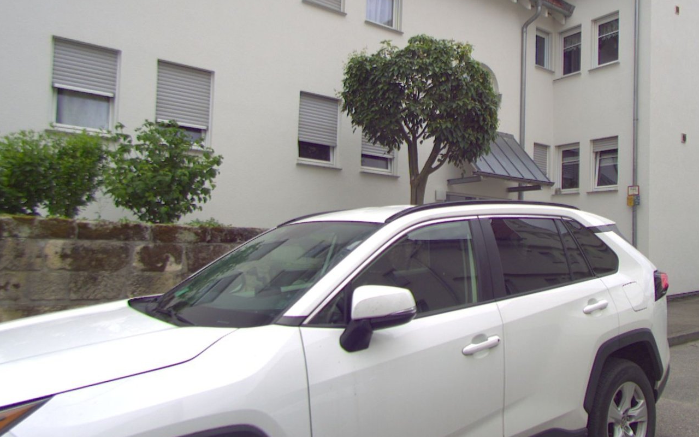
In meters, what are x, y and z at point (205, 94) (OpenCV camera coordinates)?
(-2.22, -1.86, 8.70)

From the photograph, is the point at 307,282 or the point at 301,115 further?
the point at 301,115

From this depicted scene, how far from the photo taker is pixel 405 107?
7.84 m

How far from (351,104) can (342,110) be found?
107 cm

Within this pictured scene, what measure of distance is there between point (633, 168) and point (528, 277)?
9.12 metres

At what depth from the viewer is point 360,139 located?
396 inches

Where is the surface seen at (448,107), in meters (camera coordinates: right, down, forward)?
(1.46, -1.56, 7.80)

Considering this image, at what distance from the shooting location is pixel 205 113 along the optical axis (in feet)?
28.5

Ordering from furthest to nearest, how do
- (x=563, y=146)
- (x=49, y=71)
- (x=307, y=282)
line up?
(x=563, y=146)
(x=49, y=71)
(x=307, y=282)

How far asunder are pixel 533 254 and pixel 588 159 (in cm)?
973

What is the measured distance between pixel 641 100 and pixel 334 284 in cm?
1005

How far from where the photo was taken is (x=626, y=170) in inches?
447

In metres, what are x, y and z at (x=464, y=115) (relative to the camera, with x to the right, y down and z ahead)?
(1.74, -1.47, 7.98)

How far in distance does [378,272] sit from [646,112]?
32.3 ft

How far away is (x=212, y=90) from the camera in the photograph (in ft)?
28.8

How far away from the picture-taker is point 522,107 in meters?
12.4

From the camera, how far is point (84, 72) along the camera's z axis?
25.7 feet

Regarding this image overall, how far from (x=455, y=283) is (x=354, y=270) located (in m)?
0.87

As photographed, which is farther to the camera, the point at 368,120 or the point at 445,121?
the point at 368,120

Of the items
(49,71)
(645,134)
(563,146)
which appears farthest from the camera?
(563,146)

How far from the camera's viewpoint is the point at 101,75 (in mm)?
7977

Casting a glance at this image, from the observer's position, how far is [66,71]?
25.5 feet

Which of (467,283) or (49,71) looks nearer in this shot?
(467,283)
